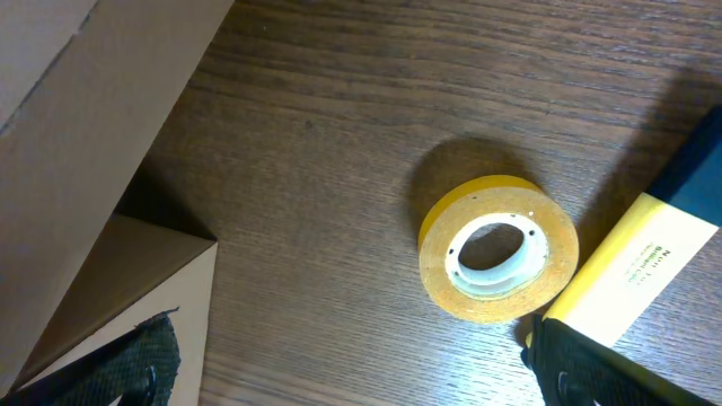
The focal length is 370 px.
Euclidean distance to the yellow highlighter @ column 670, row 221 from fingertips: 113 mm.
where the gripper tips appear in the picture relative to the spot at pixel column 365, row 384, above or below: Above.
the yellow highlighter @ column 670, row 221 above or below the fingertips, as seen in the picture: Above.
